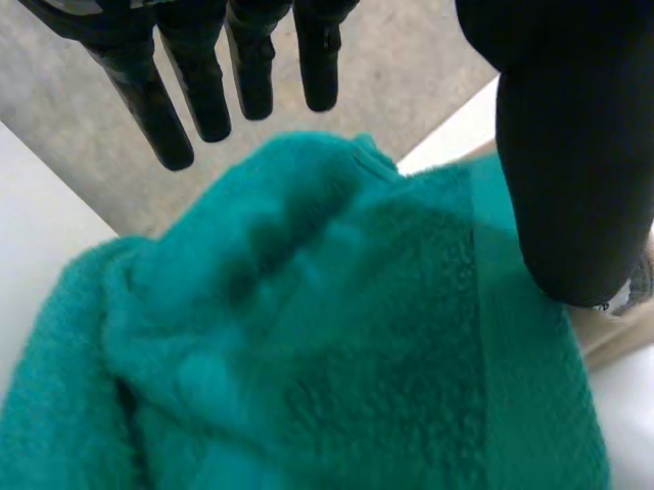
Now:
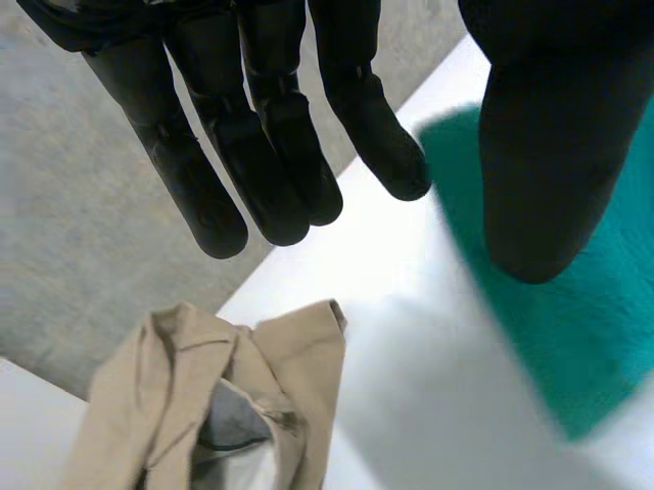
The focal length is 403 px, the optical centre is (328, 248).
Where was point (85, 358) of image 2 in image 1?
hidden
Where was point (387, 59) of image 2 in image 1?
out of view
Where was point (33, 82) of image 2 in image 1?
out of view
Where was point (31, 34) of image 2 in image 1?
out of view
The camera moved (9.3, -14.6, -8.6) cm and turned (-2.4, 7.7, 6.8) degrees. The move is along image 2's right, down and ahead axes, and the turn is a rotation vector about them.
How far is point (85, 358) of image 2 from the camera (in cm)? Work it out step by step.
Same point in image 1: hidden, so can't triangulate
Depth by eye: about 53.4 cm
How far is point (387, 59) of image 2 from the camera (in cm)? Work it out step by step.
Same point in image 1: out of view, so can't triangulate
Depth by eye: about 62.3 cm
